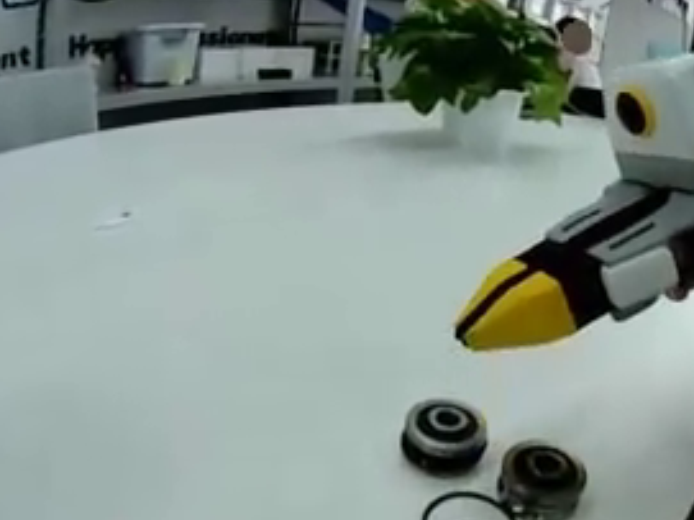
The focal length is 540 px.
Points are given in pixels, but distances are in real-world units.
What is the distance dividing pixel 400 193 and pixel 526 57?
1.224 ft

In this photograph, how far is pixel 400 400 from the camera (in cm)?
30.8

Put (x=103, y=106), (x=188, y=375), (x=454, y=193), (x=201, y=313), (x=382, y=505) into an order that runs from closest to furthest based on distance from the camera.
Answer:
(x=382, y=505)
(x=188, y=375)
(x=201, y=313)
(x=454, y=193)
(x=103, y=106)

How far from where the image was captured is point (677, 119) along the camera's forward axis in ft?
0.672

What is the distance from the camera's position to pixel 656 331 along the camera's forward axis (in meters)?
0.388

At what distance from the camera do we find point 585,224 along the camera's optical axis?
0.834 feet

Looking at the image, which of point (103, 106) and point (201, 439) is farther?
point (103, 106)

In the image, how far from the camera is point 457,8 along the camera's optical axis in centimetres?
93.7

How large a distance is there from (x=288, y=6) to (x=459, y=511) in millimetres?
3236

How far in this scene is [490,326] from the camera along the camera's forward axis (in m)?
0.231

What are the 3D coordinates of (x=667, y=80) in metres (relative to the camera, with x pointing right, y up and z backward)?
(0.137, 0.085, -0.204)

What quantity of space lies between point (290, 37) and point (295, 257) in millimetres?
2842

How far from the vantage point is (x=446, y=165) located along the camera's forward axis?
867 mm

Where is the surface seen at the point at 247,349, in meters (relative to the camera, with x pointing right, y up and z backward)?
(-0.068, -0.057, -0.356)

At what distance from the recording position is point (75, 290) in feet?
1.398

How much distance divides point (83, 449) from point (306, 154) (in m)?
0.669

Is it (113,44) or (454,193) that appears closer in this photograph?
(454,193)

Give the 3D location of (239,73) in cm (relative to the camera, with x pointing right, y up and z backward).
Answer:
(-58.8, 92.9, -261.8)

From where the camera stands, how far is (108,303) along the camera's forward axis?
407 millimetres

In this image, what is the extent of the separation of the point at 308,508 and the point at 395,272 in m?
0.267

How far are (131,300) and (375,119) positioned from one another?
95.3 centimetres

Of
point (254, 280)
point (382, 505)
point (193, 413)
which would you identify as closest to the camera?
point (382, 505)
